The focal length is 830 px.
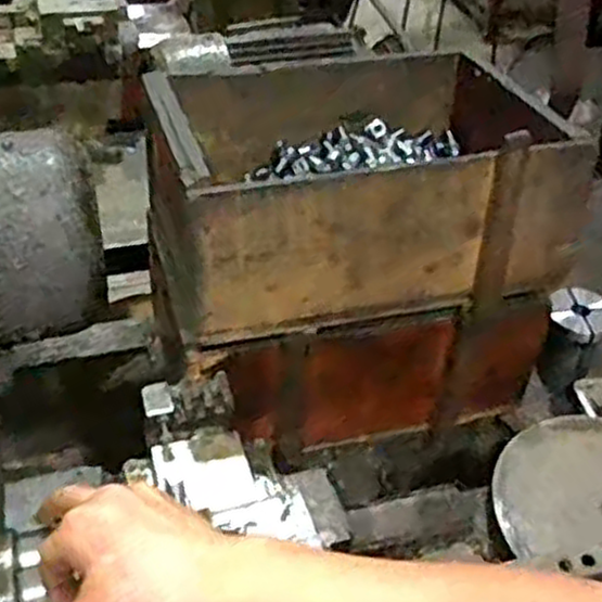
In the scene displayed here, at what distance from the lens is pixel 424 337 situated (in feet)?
2.570

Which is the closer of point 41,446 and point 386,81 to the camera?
point 386,81

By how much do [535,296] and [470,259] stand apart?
0.331 ft

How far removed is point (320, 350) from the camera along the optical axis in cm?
74.3

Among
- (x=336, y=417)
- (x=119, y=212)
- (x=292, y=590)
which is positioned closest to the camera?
(x=292, y=590)

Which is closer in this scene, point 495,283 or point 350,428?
point 495,283

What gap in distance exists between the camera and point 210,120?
840mm

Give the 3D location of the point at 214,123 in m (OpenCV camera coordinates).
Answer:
(-0.089, -0.183, 0.842)

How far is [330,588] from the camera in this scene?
0.399m

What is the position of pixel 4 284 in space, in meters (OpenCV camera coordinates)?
(-0.249, -0.014, 0.696)

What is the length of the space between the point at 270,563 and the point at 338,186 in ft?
1.044

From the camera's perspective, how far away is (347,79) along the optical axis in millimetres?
851

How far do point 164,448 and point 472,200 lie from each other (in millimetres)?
324

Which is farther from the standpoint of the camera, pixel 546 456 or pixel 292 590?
pixel 546 456

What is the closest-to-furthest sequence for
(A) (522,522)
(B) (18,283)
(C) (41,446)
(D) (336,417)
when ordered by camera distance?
(A) (522,522) → (B) (18,283) → (D) (336,417) → (C) (41,446)

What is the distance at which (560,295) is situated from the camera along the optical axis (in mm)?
932

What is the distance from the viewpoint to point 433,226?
2.314ft

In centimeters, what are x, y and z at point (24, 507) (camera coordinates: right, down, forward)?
(-37.2, 27.5, 113.7)

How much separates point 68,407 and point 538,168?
1086mm

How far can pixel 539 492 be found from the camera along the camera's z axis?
0.658 meters

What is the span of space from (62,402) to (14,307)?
856mm

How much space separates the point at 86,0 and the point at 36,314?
2.311 feet

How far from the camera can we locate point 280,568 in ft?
1.326
